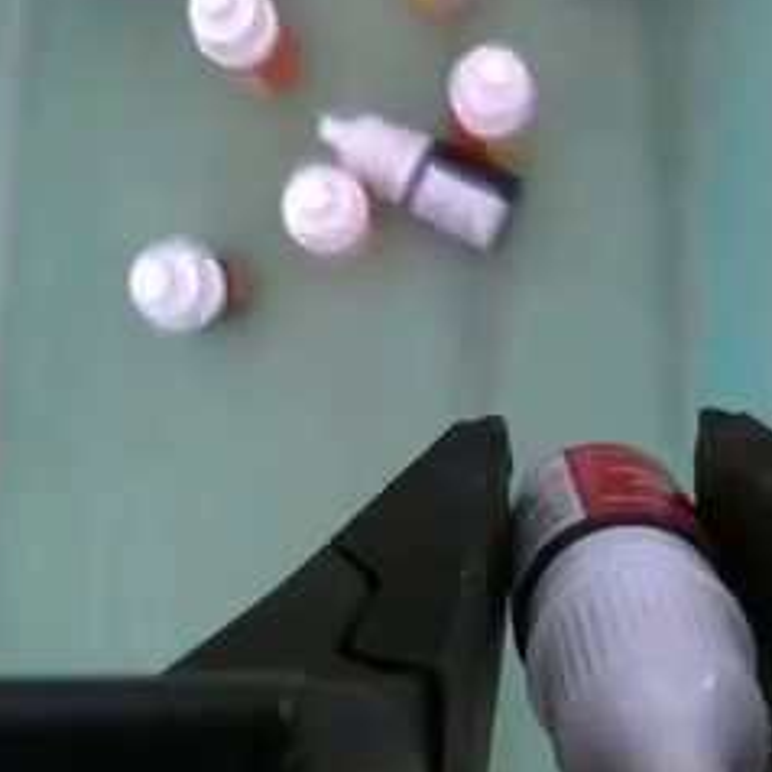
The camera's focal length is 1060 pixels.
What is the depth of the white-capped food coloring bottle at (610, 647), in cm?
8.4
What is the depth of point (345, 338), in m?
0.26
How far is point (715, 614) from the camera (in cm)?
8.0
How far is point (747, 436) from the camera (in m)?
0.10
